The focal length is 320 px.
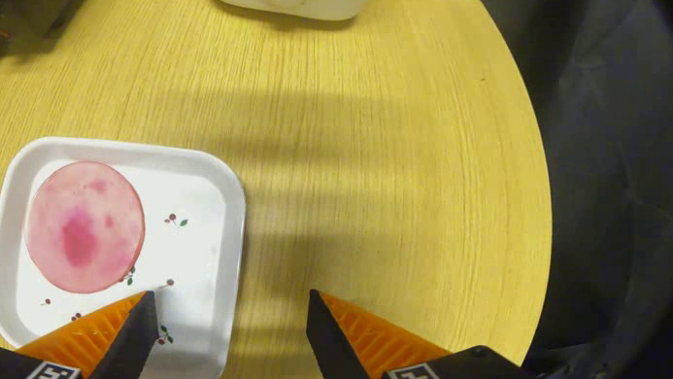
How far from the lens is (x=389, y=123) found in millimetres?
215

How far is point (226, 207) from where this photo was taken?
168 millimetres

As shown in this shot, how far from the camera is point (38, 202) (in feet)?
0.432

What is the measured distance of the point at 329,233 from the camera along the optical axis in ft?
0.601

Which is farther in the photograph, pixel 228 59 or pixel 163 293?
pixel 228 59

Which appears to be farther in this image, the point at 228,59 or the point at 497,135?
the point at 497,135

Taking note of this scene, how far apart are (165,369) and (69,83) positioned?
0.786 ft

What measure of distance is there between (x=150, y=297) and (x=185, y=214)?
0.058 metres

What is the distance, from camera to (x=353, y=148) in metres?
0.202

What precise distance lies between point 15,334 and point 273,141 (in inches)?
8.84

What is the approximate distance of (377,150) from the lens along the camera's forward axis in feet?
0.677

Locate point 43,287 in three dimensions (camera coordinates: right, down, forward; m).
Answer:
(-0.169, 0.074, 0.122)

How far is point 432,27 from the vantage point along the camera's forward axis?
0.265 metres

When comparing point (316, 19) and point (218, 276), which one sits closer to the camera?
point (218, 276)

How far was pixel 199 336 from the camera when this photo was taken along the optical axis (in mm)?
146

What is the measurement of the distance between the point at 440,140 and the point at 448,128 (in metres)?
0.015

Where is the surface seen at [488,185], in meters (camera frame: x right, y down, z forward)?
(0.119, -0.003, 0.226)

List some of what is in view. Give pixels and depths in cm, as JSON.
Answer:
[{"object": "white tray", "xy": [205, 243], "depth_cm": 16.0}, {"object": "food", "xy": [84, 226], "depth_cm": 13.8}, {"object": "counter", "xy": [351, 185], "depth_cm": 19.5}]
